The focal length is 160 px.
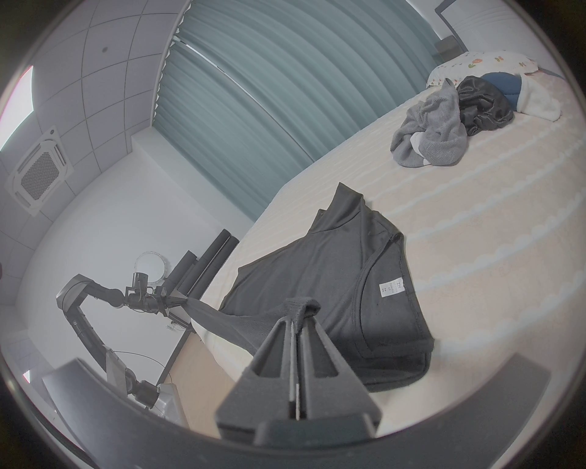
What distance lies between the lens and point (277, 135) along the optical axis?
157.5cm

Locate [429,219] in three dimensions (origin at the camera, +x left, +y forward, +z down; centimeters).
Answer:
(-20.6, 19.1, -2.3)

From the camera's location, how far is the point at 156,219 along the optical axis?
6.489ft

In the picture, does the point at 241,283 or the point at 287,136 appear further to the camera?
the point at 287,136

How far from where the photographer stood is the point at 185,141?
2005 mm

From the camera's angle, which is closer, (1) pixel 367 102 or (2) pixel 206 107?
(1) pixel 367 102

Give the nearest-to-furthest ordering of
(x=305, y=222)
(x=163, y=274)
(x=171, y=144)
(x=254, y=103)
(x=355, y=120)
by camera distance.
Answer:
(x=305, y=222) → (x=355, y=120) → (x=254, y=103) → (x=163, y=274) → (x=171, y=144)

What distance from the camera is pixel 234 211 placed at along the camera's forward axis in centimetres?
267.4

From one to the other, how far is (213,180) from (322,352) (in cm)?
291.8

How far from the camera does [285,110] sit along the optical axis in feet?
4.42

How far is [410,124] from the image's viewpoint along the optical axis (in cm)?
29.8

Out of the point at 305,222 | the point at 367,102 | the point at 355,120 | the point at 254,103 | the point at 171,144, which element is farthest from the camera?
the point at 171,144

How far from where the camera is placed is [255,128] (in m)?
1.59

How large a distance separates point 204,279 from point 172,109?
2633 millimetres

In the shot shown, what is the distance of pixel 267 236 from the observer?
29.12 inches

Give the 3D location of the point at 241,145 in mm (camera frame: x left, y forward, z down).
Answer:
(659, 1821, -1143)

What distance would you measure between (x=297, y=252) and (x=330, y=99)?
1.48 meters

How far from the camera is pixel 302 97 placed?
1197 millimetres

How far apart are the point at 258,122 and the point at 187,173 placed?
5.146ft

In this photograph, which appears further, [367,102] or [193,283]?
[193,283]

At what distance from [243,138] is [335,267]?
6.704 ft

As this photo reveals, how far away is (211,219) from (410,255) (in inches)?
106.67

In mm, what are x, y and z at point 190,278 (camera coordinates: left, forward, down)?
(1455, 1966, 618)
